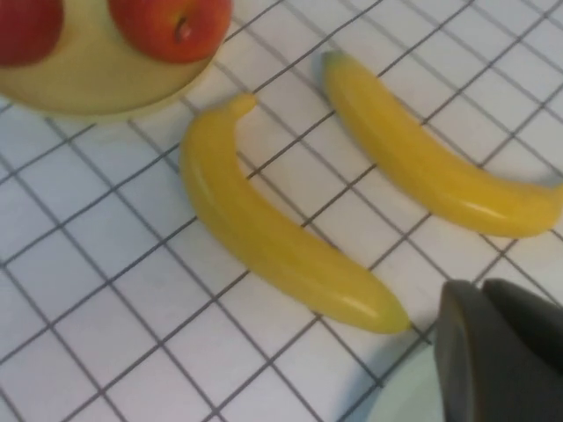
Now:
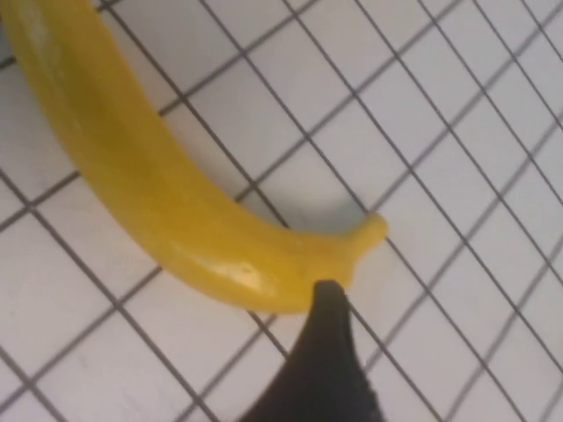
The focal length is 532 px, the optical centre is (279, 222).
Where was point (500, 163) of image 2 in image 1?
out of view
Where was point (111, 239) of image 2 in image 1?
[396, 201]
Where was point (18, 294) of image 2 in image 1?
[351, 230]
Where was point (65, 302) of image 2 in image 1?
[376, 235]
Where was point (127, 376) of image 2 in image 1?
[417, 276]
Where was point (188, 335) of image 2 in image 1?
[451, 255]
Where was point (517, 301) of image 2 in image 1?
out of view
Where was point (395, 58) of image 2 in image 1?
out of view
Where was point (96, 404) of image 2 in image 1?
[402, 290]
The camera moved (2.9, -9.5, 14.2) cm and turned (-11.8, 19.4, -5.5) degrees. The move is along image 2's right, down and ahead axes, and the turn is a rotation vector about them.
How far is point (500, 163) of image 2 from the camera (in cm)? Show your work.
Match in image 1: out of view, so can't triangulate
Depth by eye ~ 32.5 cm
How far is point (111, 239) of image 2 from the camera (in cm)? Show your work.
Match in image 1: (396, 201)
Lens distortion: small
Corrected for the turn = (396, 201) rotated by (11.8, -19.4, 5.5) degrees = (221, 92)
Shift in y = 92 - 239 = -147 px
Pixels from centre = 92 - 222 = -130 px
Depth = (focal length * move down - pixels from centre * move ahead) / shift = (532 * (-9.5) - (-130) * 14.2) / (-147) = (-5054 - (-1846)) / (-147) = -3208 / (-147) = 21.8 cm
